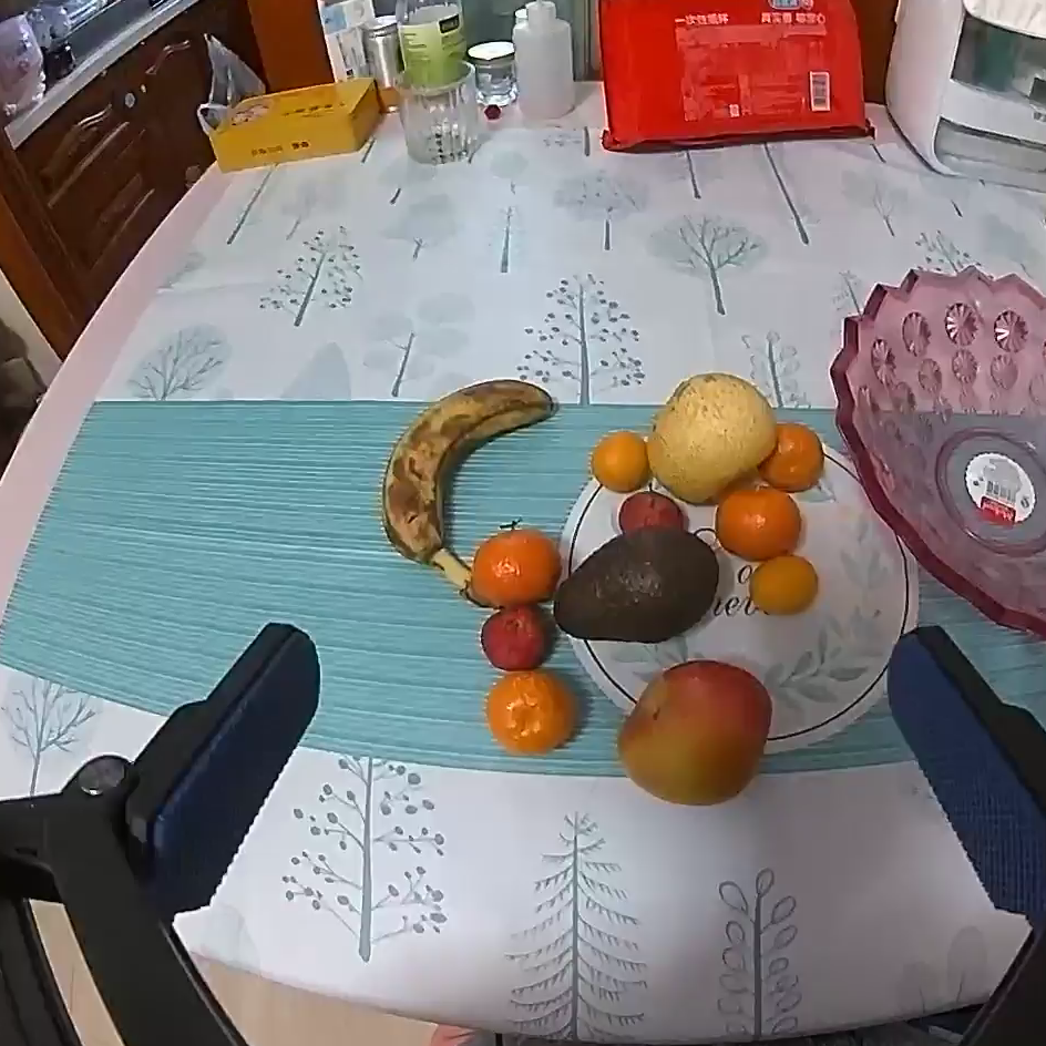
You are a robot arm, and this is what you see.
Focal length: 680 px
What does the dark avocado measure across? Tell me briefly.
Somewhere near 5.5 cm.
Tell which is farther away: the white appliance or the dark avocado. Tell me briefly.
The white appliance, by depth.
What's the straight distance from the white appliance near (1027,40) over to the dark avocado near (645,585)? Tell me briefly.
Estimated: 64.0 cm.
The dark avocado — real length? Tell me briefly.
My estimate is 7.7 cm.
